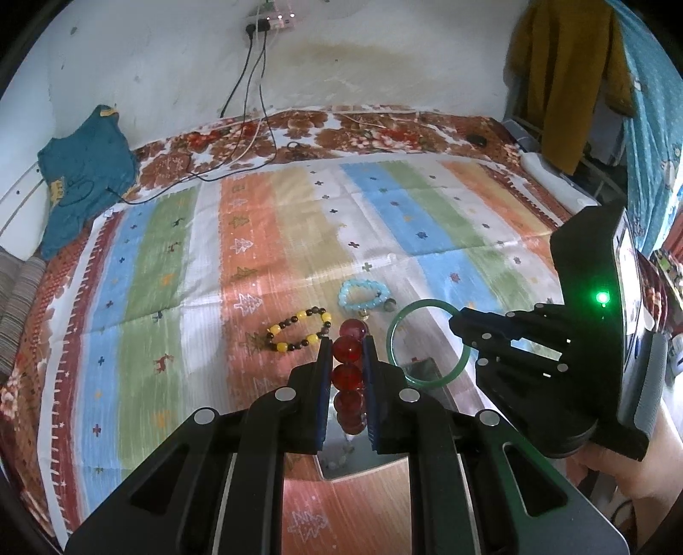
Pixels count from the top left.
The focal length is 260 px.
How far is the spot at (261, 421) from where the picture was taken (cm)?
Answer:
6.4
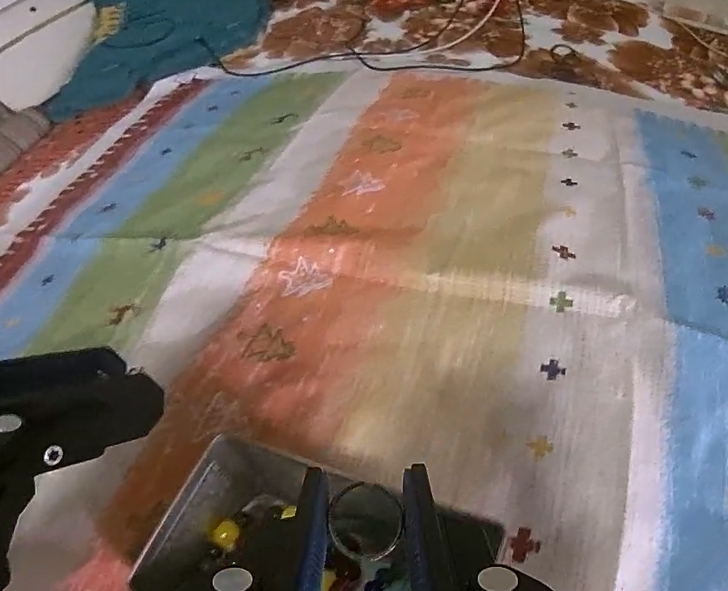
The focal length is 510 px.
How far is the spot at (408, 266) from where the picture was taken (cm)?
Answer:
38.5
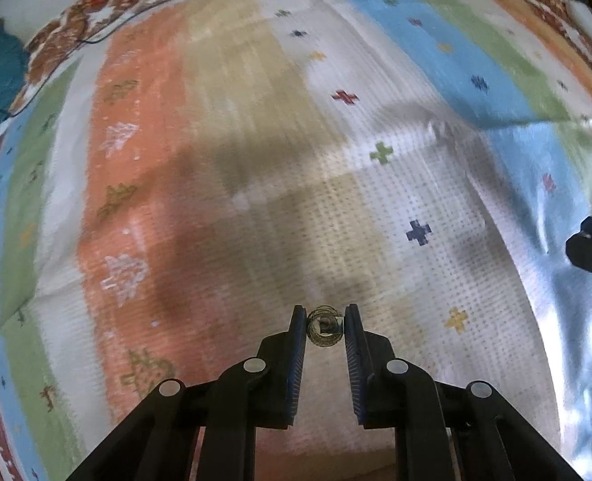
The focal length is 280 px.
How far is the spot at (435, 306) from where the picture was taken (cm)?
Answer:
14.0
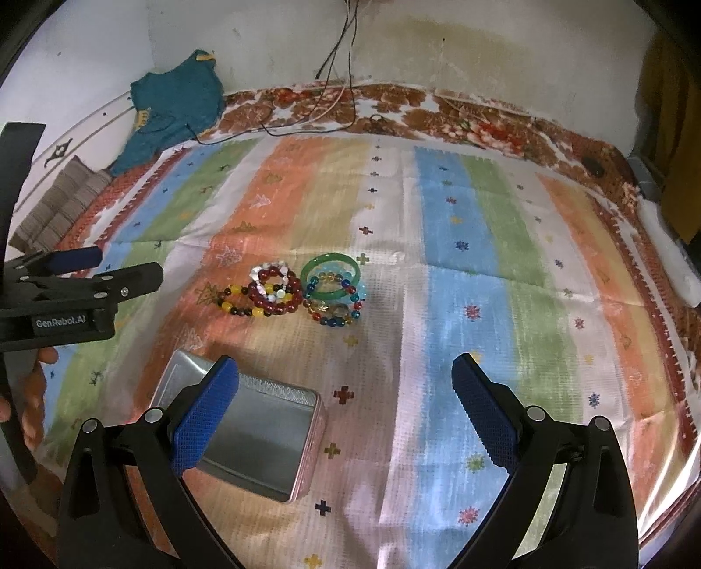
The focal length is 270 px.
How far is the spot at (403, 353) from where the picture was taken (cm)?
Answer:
26.9
